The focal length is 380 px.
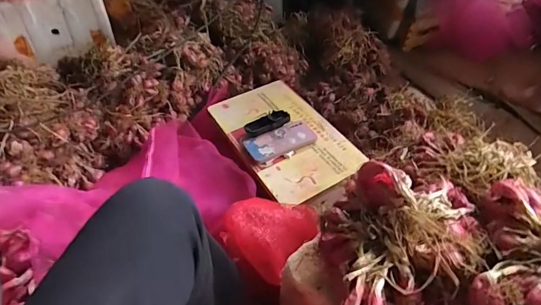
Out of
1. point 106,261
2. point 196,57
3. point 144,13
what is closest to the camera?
point 106,261

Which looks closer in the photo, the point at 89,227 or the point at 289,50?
the point at 89,227

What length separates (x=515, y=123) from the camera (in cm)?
122.5

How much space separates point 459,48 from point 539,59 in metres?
0.34

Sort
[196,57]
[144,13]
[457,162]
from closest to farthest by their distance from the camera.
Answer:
[457,162]
[196,57]
[144,13]

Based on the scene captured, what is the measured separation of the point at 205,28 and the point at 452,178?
0.78m

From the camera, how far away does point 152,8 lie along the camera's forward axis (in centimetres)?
150.5

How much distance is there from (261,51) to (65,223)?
2.460 feet

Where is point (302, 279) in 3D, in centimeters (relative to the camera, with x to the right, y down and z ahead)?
(4.6, 18.0, 55.0)

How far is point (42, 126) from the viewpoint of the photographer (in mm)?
862

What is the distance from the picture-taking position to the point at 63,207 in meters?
0.59

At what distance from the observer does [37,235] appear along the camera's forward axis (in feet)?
1.82

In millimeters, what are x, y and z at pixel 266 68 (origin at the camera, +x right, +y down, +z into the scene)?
(-10, -248, 1116)

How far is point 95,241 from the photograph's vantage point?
0.41 m

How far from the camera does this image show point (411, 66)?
4.971ft

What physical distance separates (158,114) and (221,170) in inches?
10.40

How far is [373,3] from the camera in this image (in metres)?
1.41

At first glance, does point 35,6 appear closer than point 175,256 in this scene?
No

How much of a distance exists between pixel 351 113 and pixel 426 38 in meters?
0.67

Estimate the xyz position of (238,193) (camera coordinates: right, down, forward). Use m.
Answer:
(-0.067, 0.087, 0.819)

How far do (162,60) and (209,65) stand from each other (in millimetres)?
121

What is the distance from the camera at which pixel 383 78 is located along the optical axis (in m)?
1.27

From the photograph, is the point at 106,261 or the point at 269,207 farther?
the point at 269,207
